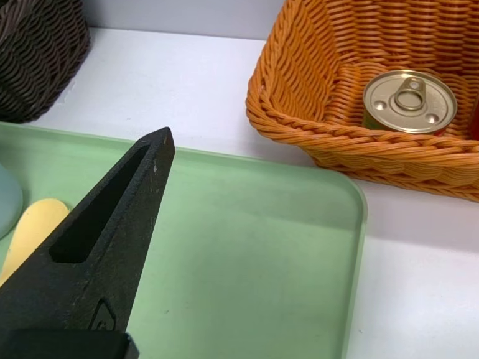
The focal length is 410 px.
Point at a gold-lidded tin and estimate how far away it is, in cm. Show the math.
Pixel: (408, 97)
Endpoints: (363, 96), (457, 106)
Size in pixels = sqrt((457 - 363)^2 + (106 - 96)^2) = 95 px
True size: about 6.6 cm
Depth = focal length * true size / size in pixels = 410 * 6.6 / 95 = 28.5 cm
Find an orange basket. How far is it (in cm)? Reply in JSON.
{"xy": [375, 18], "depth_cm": 35.3}
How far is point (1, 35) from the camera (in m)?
0.301
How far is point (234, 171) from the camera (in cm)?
31.7
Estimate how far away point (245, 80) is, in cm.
39.1
